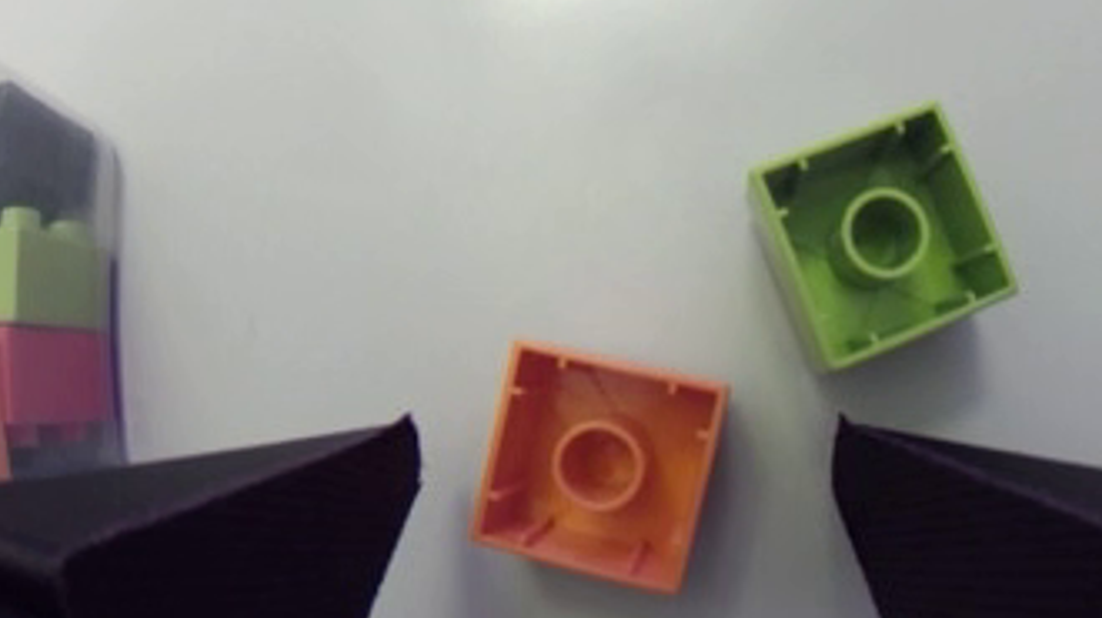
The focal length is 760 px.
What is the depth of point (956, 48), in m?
0.13
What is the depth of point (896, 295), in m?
0.12
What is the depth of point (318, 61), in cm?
14.6
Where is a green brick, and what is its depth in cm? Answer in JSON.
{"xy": [21, 268], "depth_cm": 11.3}
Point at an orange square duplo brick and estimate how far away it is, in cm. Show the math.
Pixel: (606, 429)
Edge pixels: (493, 438), (704, 491)
Size in the image = sqrt((704 - 493)^2 + (491 - 438)^2) = 218 px
Real size ≈ 3.2 cm
Distance = focal length * real size / size in the image = 760 * 3.2 / 218 = 11.2 cm
